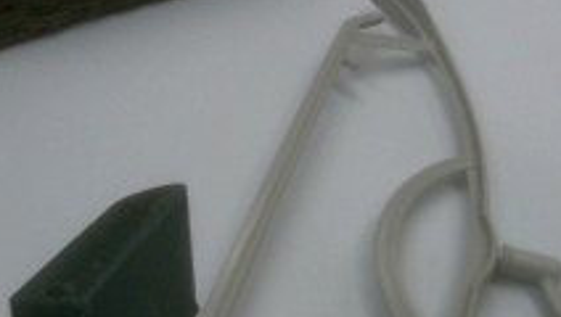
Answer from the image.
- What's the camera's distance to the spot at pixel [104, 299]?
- 70 mm
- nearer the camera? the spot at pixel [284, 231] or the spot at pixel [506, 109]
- the spot at pixel [284, 231]
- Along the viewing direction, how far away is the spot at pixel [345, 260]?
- 250 mm
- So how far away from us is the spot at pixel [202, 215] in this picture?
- 273 mm
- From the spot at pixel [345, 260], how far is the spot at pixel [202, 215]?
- 71 mm
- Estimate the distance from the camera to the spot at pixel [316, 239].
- 259 mm
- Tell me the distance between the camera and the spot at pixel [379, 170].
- 289 mm
